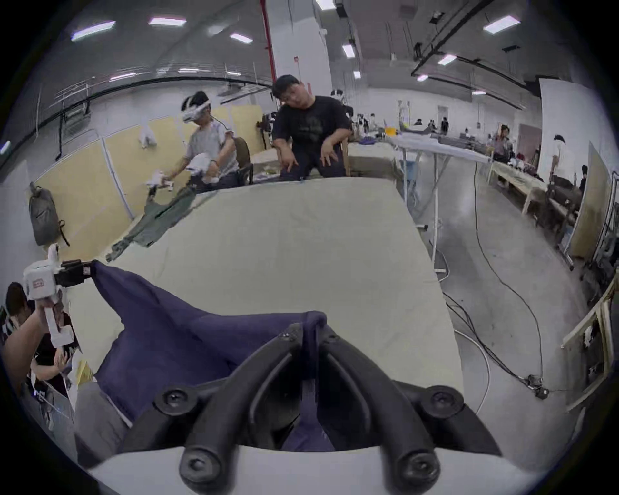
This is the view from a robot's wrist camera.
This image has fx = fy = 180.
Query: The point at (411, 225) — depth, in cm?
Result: 52.4
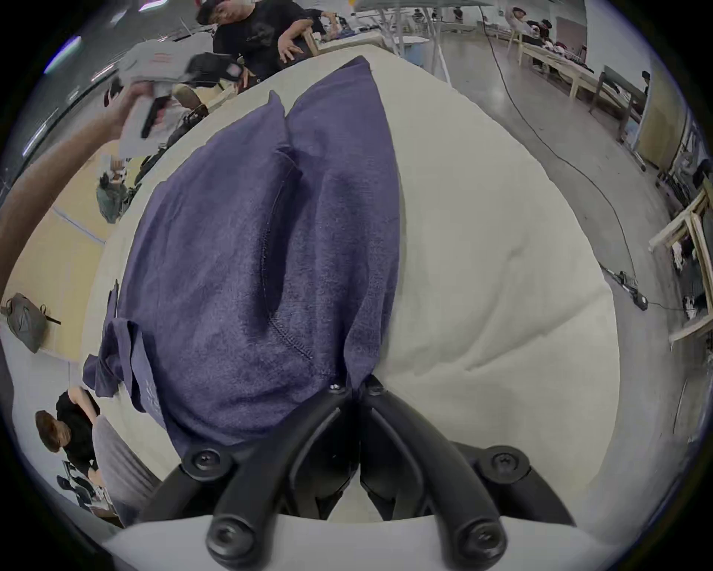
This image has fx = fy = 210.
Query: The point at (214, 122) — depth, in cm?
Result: 42.6
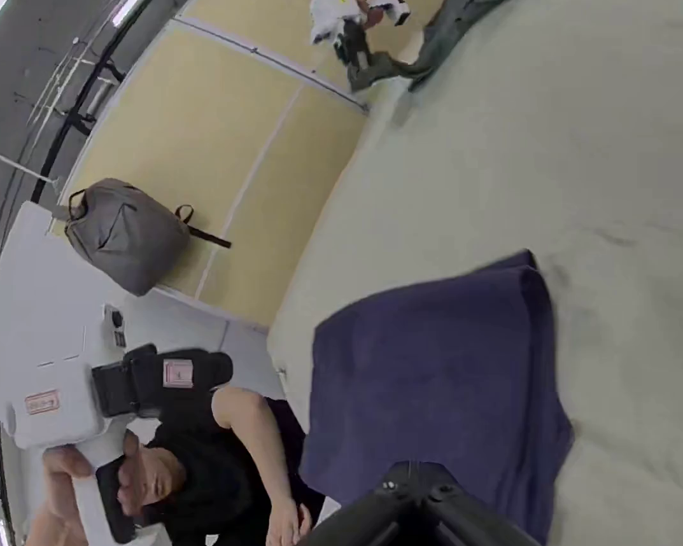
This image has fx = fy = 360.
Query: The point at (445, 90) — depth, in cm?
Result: 58.3
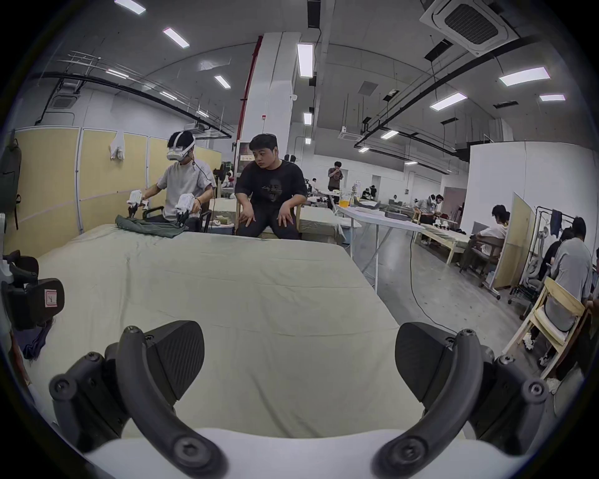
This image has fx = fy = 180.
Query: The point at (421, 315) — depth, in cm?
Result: 116.6
